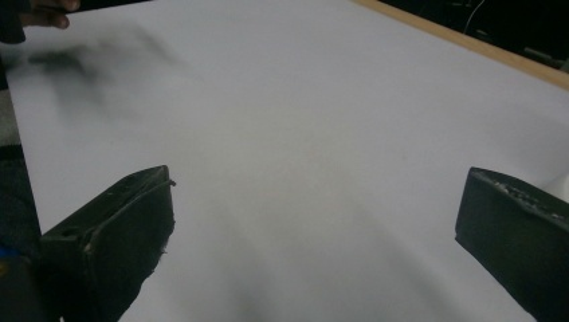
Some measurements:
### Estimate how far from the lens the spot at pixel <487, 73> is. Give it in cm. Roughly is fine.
36 centimeters.

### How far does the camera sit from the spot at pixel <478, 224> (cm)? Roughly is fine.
Roughly 8 centimeters from the viewpoint.

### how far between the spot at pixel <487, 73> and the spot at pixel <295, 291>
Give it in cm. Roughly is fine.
approx 36 centimeters

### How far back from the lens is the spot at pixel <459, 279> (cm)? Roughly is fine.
About 18 centimeters.

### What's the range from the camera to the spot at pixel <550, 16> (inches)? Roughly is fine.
62 inches.

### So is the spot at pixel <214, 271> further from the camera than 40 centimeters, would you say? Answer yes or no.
no

